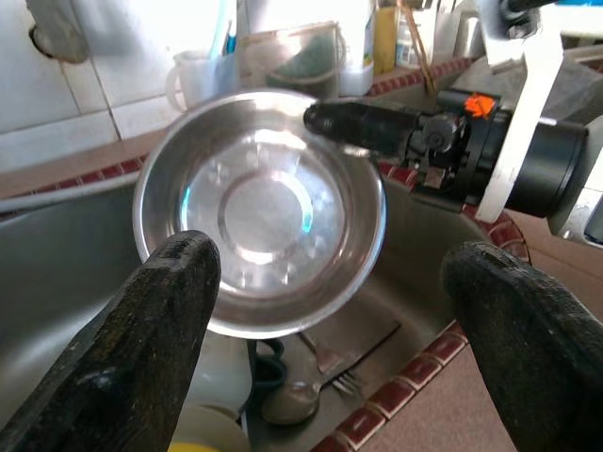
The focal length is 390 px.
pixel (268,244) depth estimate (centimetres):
24.8
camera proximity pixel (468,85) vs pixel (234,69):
pixel (234,69)
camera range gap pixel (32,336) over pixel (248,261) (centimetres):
11.1
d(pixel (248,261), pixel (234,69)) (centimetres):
25.9
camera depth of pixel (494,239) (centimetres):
26.2
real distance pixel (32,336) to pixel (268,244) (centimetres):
27.4
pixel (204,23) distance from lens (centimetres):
43.3
